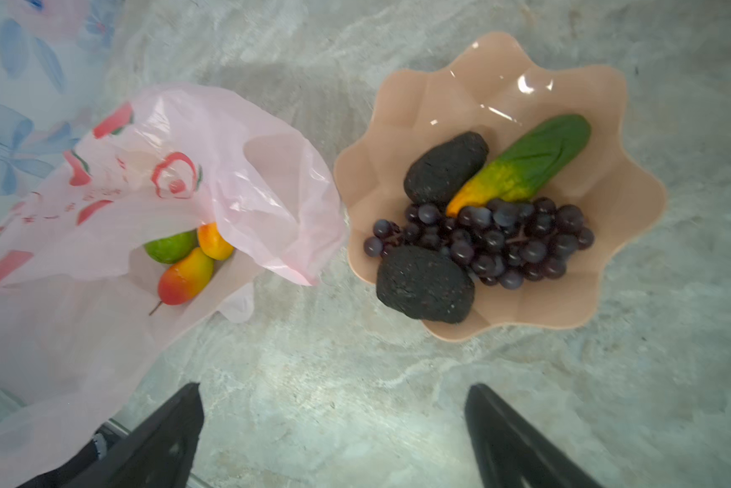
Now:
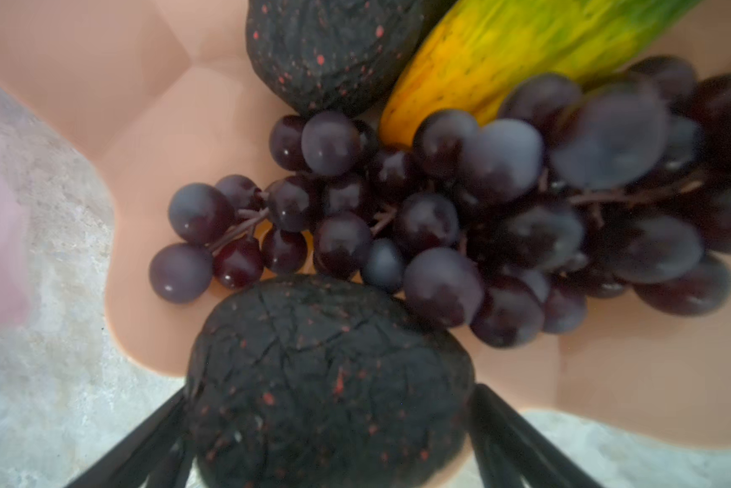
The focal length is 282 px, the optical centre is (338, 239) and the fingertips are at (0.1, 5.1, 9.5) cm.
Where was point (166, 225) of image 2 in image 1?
[370, 230]
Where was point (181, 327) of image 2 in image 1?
[371, 267]
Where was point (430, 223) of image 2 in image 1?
[460, 236]
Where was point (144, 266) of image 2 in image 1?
[361, 243]
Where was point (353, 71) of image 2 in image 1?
[439, 192]
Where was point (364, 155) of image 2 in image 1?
[440, 218]
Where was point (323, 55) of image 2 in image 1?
[430, 187]
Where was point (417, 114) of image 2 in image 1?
[459, 207]
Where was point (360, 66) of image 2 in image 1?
[441, 191]
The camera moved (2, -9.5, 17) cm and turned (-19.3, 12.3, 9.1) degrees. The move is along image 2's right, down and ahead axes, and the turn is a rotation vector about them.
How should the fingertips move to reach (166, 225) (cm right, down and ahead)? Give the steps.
In image 1: (370, 230)
Lens distortion: small
Corrected for the turn = (370, 230) rotated by (19.3, -12.3, -9.1) degrees = (299, 130)
Disparity in x = 299 - 166 = 133 px
Pixels from centre = 299 - 338 = -39 px
Depth = (focal length * move right - pixels from centre * move ahead) / disparity = (282 * 2 - (-39) * 17) / 133 = (564 - (-663)) / 133 = 1227 / 133 = 9.2 cm
Right of the camera = (x - centre x) * depth / focal length = (166 - 338) * 9.2 / 282 = -5.6 cm
Down from the camera = (y - centre y) * depth / focal length = (225 - 239) * 9.2 / 282 = -0.5 cm
Offset = (right, down, depth) - fingertips = (-5.6, -0.5, 9.2) - (0.1, 5.1, 9.5) = (-5.7, -5.6, -0.3) cm
Between the fingers? no
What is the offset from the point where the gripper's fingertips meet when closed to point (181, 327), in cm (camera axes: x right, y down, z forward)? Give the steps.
In image 1: (371, 267)
Lens distortion: small
Corrected for the turn = (371, 267) rotated by (19.3, -12.3, -9.1) degrees = (306, 170)
Disparity in y = 170 - 327 = -157 px
Pixels from centre = 170 - 239 = -69 px
Depth = (focal length * move down - pixels from centre * move ahead) / disparity = (282 * (-9.5) - (-69) * 17) / (-157) = (-2679 - (-1173)) / (-157) = -1506 / (-157) = 9.6 cm
Right of the camera ~ -5.3 cm
Down from the camera ~ 2.8 cm
Offset = (right, down, depth) - fingertips = (-5.3, 2.8, 9.6) - (0.1, 5.1, 9.5) = (-5.4, -2.3, 0.1) cm
Between the fingers? no
